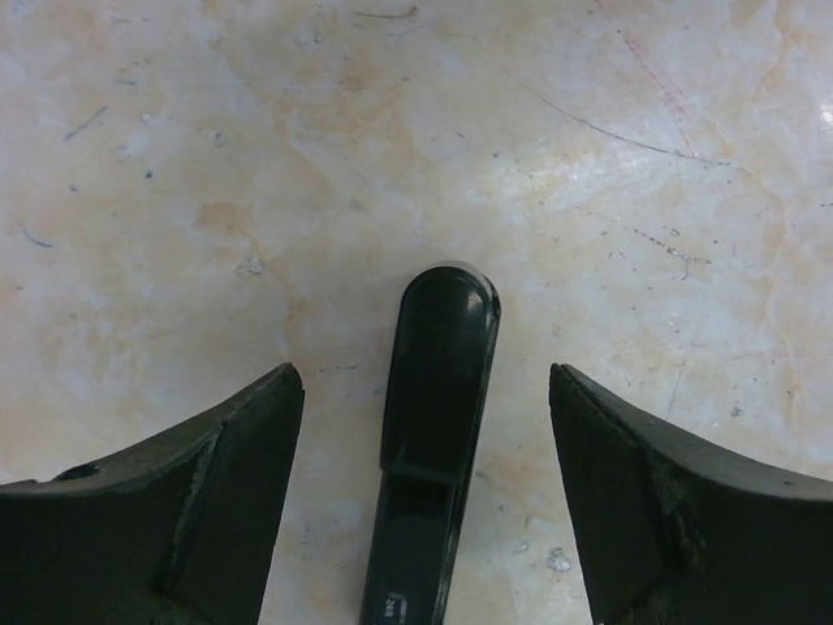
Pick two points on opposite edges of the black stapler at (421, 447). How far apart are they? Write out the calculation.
Actual size ≈ 2.8 cm
Opposite edges: (382, 441), (474, 456)
Apparent size = √((474 - 382)² + (456 - 441)²) = 93 px
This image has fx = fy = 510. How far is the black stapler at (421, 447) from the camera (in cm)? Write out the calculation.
Depth = focal length · actual size / apparent size = 510 · 2.8 / 93 = 15.4 cm
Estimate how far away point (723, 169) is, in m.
0.20
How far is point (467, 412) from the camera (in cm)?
14.7
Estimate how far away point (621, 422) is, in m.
0.10
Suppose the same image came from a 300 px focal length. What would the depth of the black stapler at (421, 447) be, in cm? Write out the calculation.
Depth = focal length · actual size / apparent size = 300 · 2.8 / 93 = 9.0 cm
